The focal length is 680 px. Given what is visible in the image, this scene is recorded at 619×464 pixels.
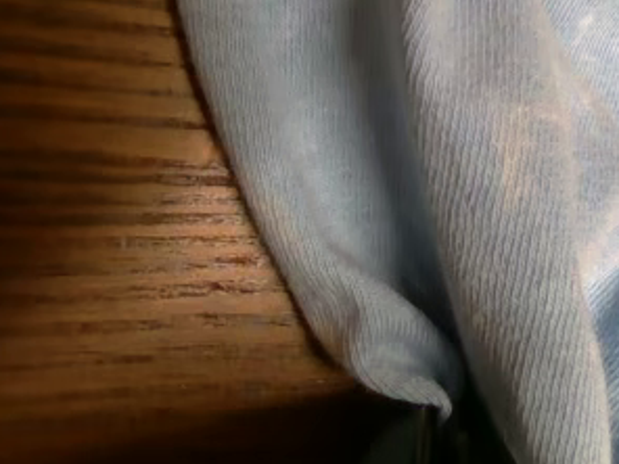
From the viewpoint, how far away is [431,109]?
81 mm

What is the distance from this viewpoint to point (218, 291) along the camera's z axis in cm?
8.9

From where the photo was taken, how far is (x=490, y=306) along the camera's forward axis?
0.270 ft

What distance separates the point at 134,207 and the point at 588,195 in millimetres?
60

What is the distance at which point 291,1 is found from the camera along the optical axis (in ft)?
0.263

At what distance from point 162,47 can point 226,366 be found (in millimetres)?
41

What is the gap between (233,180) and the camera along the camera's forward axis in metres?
0.085

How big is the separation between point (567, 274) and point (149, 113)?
0.181 ft

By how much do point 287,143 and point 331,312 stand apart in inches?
0.85

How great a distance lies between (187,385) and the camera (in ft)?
0.304

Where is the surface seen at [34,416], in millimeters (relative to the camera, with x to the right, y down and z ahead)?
(-32, 22, 89)

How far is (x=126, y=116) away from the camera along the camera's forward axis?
83 millimetres

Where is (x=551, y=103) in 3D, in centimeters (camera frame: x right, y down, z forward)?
(3.2, -1.7, 8.6)

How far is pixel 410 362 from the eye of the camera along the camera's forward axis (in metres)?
0.088

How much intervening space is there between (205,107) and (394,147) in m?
0.023

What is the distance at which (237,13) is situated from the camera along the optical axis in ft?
0.259

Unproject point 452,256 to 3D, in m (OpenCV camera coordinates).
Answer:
(0.018, 0.003, 0.083)
